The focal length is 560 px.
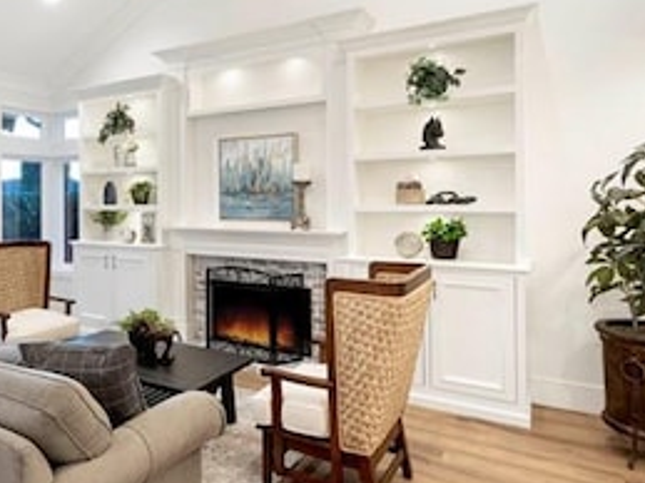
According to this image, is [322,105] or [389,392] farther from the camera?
[322,105]

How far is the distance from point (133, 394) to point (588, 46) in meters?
3.71

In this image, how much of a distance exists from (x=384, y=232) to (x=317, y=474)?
2.13 metres

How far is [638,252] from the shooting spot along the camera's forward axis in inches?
140

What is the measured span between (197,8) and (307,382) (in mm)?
4008

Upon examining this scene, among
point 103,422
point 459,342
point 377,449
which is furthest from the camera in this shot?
point 459,342

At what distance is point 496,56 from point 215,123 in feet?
7.73

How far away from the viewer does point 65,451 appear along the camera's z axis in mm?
1694

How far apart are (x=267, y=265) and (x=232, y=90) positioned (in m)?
1.65

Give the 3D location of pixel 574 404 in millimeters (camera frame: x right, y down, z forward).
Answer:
(1550, 1045, 4411)

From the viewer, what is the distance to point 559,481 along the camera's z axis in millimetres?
3381

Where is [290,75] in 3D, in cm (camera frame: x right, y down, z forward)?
(-35, -148, 489)

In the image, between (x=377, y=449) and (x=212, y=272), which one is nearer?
(x=377, y=449)

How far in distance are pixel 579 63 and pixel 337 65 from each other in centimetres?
160

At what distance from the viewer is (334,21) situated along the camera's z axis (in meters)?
4.32

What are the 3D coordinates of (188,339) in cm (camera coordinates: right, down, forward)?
(-132, 90, 518)

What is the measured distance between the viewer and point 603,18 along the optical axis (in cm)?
411

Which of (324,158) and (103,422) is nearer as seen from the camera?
(103,422)

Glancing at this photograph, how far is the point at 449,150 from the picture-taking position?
4.22 m

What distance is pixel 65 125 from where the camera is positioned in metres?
6.32

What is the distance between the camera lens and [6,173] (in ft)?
19.0

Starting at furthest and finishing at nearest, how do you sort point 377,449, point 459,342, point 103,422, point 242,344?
point 242,344
point 459,342
point 377,449
point 103,422

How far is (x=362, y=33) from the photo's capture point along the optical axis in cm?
440
